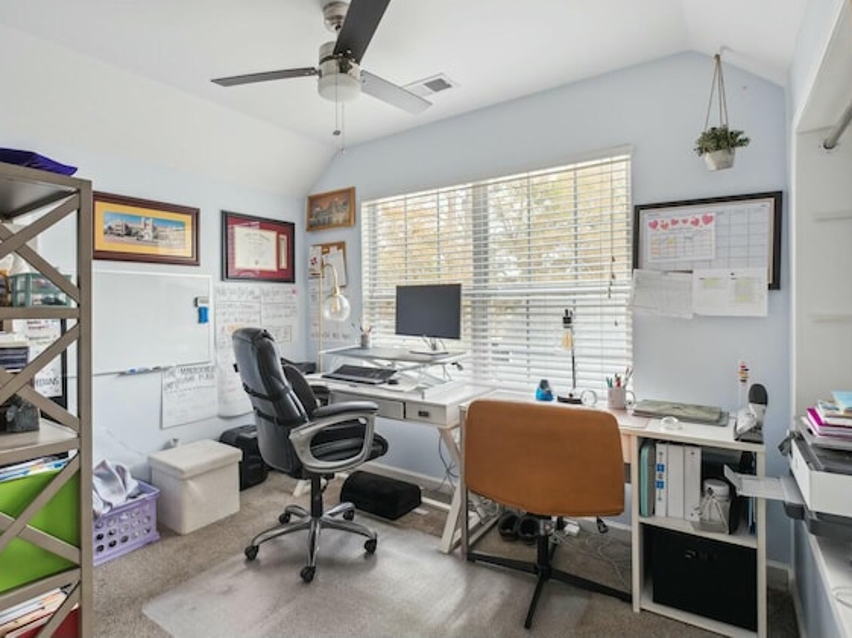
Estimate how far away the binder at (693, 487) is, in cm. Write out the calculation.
Endpoints: (693, 446), (692, 521)
Actual size: about 29.6 cm
Size in pixels = sqrt((693 - 692)^2 + (521 - 446)^2) = 75 px
Focal length: about 490 px
Distance from the camera = focal length * actual size / size in pixels = 490 * 29.6 / 75 = 193.4 cm
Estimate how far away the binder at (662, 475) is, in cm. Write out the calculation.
Endpoints: (661, 443), (660, 516)
Actual size: about 29.4 cm
Size in pixels = sqrt((661 - 660)^2 + (516 - 443)^2) = 73 px
Distance from the camera = focal length * actual size / size in pixels = 490 * 29.4 / 73 = 197.3 cm
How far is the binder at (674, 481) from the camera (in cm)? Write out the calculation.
Endpoints: (675, 444), (675, 517)
Actual size: about 29.1 cm
Size in pixels = 517 - 444 = 73 px
Distance from the camera = focal length * actual size / size in pixels = 490 * 29.1 / 73 = 195.3 cm
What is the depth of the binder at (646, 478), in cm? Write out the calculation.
Endpoints: (647, 440), (645, 516)
Actual size: about 31.0 cm
Size in pixels = sqrt((647 - 645)^2 + (516 - 440)^2) = 76 px
Distance from the camera = focal length * actual size / size in pixels = 490 * 31.0 / 76 = 199.9 cm
